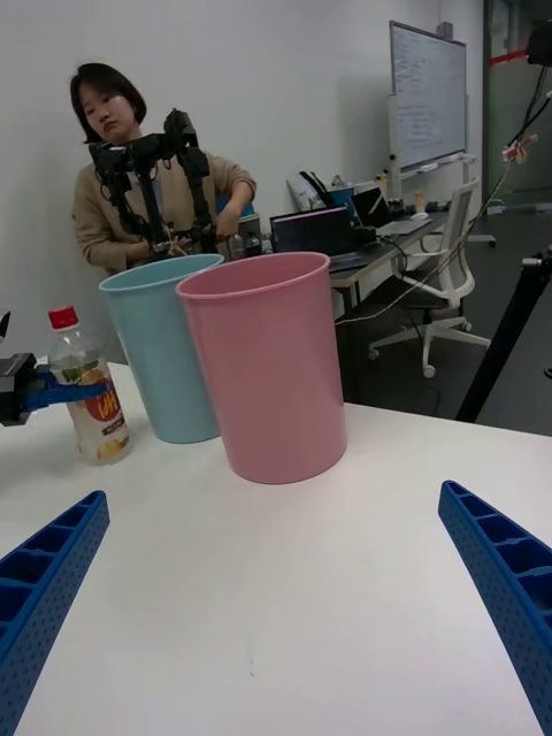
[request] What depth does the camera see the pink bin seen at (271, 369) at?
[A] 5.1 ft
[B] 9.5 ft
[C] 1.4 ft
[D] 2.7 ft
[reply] C
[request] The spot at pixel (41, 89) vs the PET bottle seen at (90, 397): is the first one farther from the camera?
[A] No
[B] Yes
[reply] B
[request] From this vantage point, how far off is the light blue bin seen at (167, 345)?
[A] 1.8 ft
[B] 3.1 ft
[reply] A
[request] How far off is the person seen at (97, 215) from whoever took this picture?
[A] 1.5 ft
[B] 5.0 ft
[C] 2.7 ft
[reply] B
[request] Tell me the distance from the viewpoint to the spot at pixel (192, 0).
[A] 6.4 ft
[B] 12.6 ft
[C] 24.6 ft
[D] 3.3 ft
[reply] A
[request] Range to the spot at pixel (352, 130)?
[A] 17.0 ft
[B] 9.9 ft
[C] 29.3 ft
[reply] B
